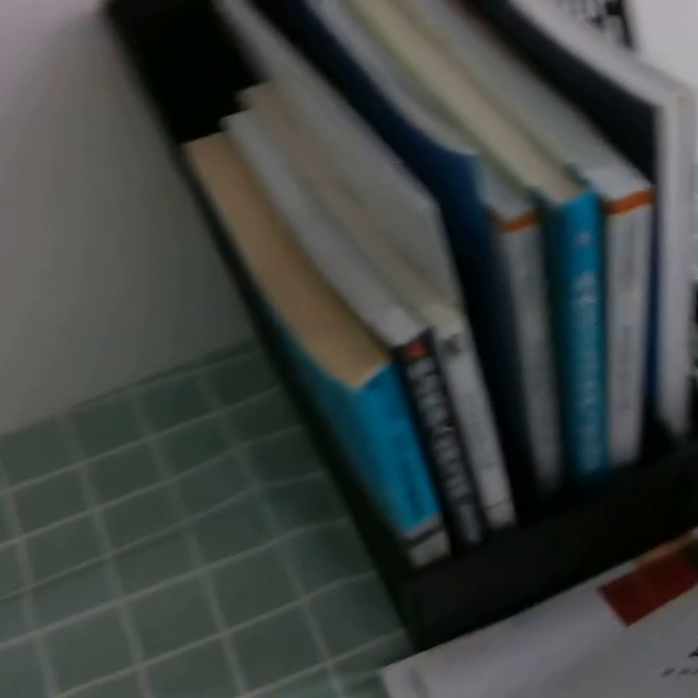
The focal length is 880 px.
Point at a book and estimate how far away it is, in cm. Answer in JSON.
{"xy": [348, 371], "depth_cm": 33.5}
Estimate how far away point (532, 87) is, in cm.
39.7
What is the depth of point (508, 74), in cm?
40.2
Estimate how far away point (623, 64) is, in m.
0.370
